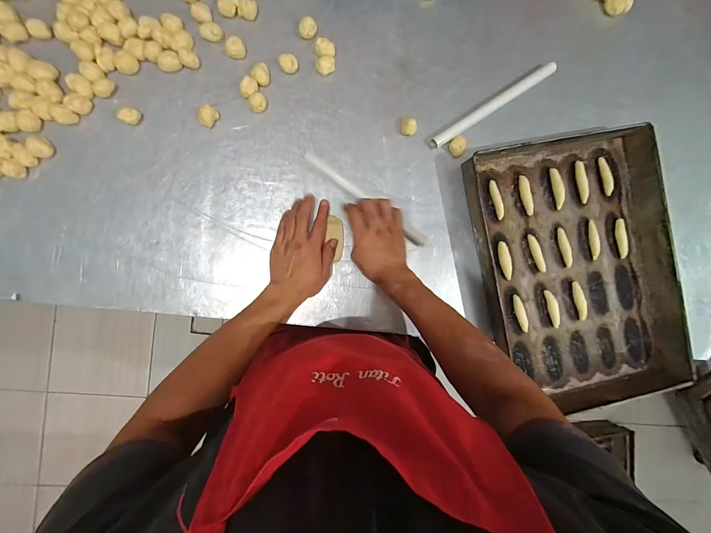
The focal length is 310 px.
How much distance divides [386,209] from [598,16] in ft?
1.98

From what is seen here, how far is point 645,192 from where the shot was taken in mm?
594

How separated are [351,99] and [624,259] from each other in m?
0.63

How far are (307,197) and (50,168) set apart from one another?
1.425ft

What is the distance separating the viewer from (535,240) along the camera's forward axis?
0.60 metres

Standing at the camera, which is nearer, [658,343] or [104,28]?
[104,28]

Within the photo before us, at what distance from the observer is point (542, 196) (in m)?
0.61

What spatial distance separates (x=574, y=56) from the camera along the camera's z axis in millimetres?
623

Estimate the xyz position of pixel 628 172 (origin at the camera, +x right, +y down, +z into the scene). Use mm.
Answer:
(543, -188, 610)

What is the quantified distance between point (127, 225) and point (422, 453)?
0.58 meters

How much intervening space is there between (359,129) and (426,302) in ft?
1.15

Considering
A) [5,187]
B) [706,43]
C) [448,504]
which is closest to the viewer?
[448,504]

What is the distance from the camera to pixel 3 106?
0.51 m

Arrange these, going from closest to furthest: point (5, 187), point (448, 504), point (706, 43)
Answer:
point (448, 504)
point (5, 187)
point (706, 43)

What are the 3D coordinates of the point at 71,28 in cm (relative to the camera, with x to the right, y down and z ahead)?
(-46.8, -39.3, 50.5)

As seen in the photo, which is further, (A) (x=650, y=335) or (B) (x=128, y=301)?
(A) (x=650, y=335)

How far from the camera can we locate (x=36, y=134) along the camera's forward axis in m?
0.51

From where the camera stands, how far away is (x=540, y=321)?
2.012ft

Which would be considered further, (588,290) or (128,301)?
(588,290)

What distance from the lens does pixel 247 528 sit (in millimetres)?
179

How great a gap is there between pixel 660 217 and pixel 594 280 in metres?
0.16

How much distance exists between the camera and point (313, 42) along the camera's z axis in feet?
1.83

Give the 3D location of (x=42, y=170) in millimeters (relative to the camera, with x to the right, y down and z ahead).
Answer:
(-528, -162, 518)
